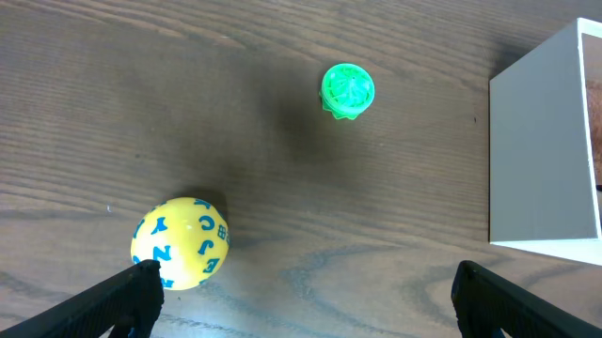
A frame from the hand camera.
Need the left-right offset of the yellow ball @ (181, 238) wrt the fingertips. Tell me briefly.
Answer:
78 millimeters to the left.
Work out how far the yellow ball @ (181, 238) is from the camera's viewpoint. Tell me briefly.
Answer:
Its depth is about 196 millimeters.
